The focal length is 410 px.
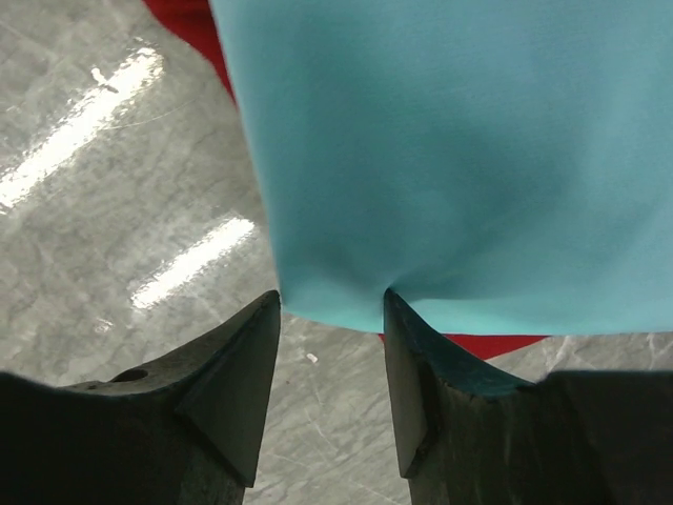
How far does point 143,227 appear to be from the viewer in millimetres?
158

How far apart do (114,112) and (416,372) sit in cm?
12.6

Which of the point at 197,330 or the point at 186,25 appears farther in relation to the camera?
the point at 197,330

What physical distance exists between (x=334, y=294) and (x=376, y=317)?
0.067 feet

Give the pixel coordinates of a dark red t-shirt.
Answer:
(463, 344)

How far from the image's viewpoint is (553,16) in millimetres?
106

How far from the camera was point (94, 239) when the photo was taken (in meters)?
0.16

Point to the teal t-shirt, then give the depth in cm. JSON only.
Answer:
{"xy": [452, 137], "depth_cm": 12.2}

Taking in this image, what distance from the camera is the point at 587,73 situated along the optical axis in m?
0.11

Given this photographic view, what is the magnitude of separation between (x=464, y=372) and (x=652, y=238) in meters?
0.10

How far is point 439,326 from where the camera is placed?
0.16m

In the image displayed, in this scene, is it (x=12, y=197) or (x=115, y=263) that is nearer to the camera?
(x=12, y=197)

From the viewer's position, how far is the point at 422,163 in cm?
12.6

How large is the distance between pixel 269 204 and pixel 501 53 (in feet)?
0.27

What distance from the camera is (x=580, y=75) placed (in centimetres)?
11.3

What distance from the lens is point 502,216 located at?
134 mm

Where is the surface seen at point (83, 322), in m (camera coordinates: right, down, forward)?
(-0.114, 0.031, 0.178)

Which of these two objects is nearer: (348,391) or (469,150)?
(469,150)

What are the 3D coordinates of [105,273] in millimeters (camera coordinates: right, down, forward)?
(-97, 9, 166)
